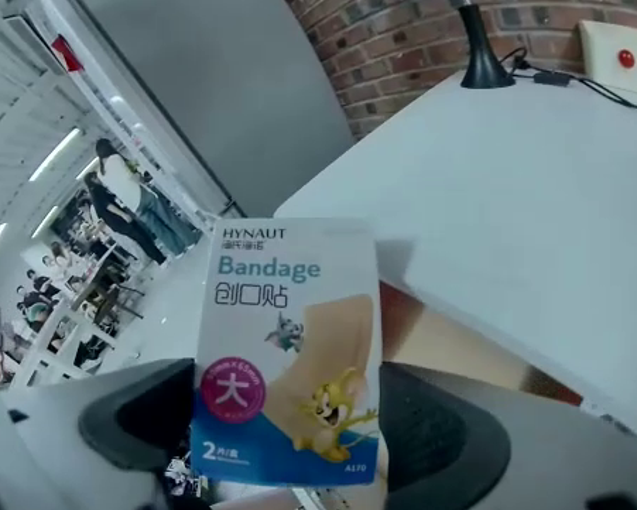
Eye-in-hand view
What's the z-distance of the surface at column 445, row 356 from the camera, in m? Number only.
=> 0.282
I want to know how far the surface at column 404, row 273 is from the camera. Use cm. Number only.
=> 12.0
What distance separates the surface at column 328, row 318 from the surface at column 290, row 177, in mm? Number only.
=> 595
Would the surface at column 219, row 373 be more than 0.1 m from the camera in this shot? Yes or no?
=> No
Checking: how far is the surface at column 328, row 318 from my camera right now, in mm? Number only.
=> 89
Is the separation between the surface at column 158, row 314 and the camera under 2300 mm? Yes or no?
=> Yes
